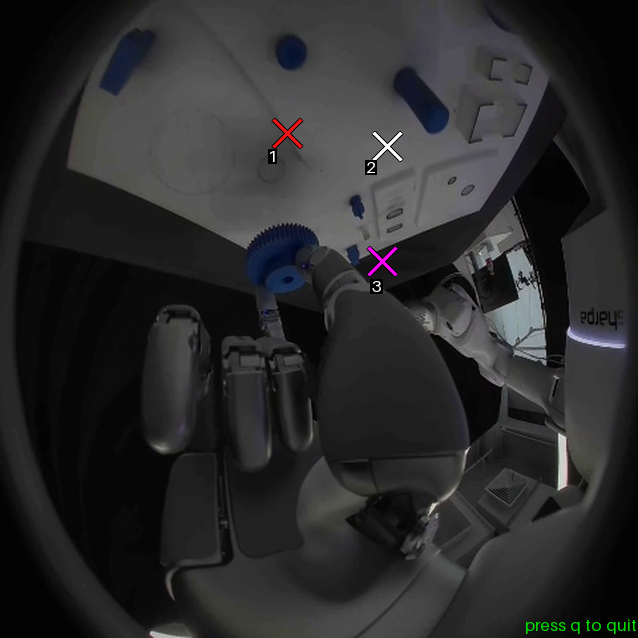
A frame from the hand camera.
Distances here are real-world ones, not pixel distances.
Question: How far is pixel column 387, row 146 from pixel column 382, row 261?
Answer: About 278 mm, straight-line.

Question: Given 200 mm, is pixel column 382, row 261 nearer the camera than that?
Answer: No.

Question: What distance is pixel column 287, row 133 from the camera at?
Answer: About 90 mm from the camera.

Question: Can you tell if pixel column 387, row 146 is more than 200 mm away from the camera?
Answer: No.

